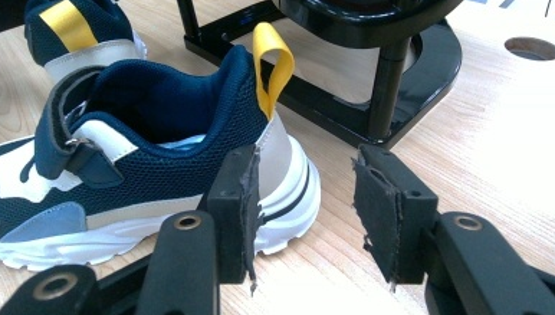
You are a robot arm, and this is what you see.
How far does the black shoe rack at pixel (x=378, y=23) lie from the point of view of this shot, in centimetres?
About 16.5 cm.
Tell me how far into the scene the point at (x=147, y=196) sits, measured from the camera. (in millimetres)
About 151 mm.
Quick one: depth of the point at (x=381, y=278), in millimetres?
About 173 mm.
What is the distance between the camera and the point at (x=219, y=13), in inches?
About 16.7 in.
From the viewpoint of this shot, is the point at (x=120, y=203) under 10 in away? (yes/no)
Yes.
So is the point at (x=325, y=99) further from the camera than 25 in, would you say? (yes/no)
No.
